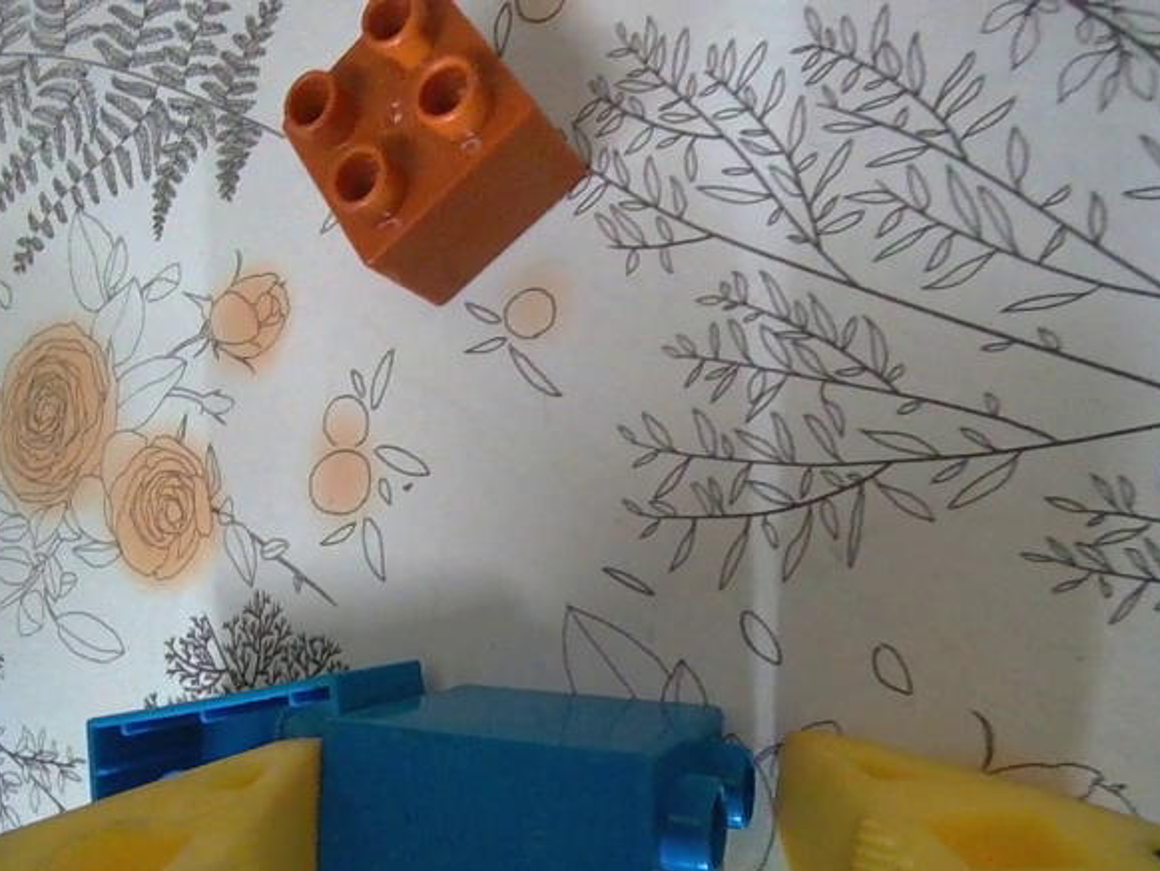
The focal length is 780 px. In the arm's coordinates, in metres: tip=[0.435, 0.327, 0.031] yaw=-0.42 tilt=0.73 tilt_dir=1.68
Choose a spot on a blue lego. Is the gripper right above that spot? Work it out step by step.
Blue lego: at (499, 822)
Where the gripper would land: (561, 774)
Error right in the picture: about 0.000 m
Error up in the picture: about -0.001 m
Picture right, in the arm's axes = (cos(yaw), sin(yaw)) = (cos(-0.42), sin(-0.42)) = (0.913, -0.408)
Picture up, in the arm's axes = (-sin(yaw), cos(yaw)) = (0.408, 0.913)
Move = error right * picture right + error up * picture up = 0.000 * (0.913, -0.408) + (-0.001) * (0.408, 0.913) = (0.000, -0.001) m
Target = tip + move = (0.435, 0.327) + (0.000, -0.001) = (0.435, 0.326) m
Distance to move = sqrt(0.000^2 + (-0.001)^2) = 0.001 m
Lined up (within 0.02 m)? 0.001 < 0.02, so yes
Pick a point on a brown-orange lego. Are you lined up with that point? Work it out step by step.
Brown-orange lego: at (429, 150)
Where the gripper would land: (561, 774)
Error right in the picture: about -0.013 m
Error up in the picture: about 0.081 m
Picture right, in the arm's axes = (cos(yaw), sin(yaw)) = (cos(-0.42), sin(-0.42)) = (0.913, -0.408)
Picture up, in the arm's axes = (-sin(yaw), cos(yaw)) = (0.408, 0.913)
Move = error right * picture right + error up * picture up = -0.013 * (0.913, -0.408) + 0.081 * (0.408, 0.913) = (0.021, 0.079) m
Target = tip + move = (0.435, 0.327) + (0.021, 0.079) = (0.456, 0.406) m
Distance to move = sqrt(0.021^2 + 0.079^2) = 0.082 m
Lined up (within 0.02 m)? 0.082 >= 0.02, so no
